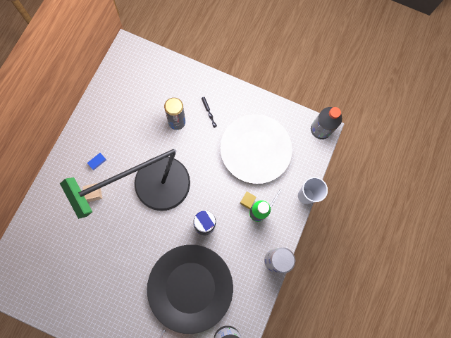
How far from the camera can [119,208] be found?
118.6 centimetres

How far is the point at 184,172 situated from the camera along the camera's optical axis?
47.28 inches

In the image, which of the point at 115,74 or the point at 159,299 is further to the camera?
the point at 115,74

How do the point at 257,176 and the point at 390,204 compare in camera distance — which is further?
the point at 390,204

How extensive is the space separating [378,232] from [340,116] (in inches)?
37.55

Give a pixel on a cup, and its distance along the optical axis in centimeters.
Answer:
(313,191), 120.7 centimeters

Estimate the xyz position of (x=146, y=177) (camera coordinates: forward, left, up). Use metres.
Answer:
(1.192, 0.230, -0.024)

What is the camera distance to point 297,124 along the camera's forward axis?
1271mm

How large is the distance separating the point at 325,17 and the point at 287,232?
1432 mm

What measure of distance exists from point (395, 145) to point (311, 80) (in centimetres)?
52.6

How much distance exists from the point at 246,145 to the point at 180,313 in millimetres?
523

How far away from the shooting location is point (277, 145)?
1244mm

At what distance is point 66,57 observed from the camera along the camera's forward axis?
108.2 cm

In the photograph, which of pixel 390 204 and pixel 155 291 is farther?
pixel 390 204

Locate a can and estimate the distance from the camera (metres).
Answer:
[175,113], 1.120 metres

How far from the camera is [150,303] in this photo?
1112mm

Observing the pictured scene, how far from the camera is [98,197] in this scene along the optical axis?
1.159m

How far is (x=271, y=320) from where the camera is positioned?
70.71 inches

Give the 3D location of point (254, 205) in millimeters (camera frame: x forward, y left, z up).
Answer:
(1112, -80, -99)
